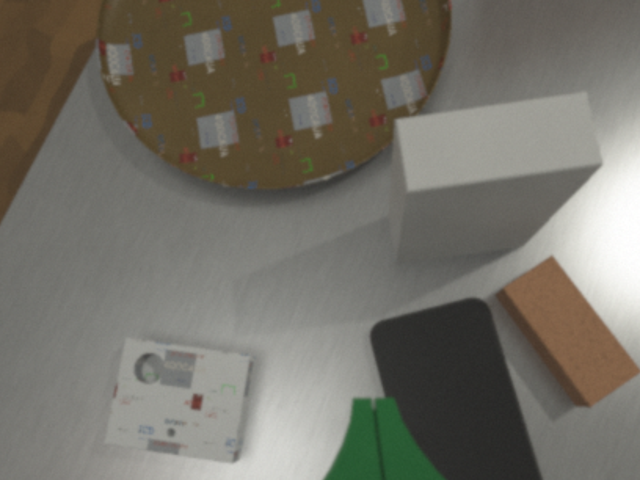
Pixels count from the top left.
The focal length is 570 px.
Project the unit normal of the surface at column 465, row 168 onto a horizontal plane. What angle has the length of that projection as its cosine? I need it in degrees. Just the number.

90

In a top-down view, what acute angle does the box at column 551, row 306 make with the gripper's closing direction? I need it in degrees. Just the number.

57

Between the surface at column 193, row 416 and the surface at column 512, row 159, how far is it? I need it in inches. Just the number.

9

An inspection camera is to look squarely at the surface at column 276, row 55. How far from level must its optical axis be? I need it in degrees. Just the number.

90

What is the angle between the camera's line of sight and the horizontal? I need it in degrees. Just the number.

73

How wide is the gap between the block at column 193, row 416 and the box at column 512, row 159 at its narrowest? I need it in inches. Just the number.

4

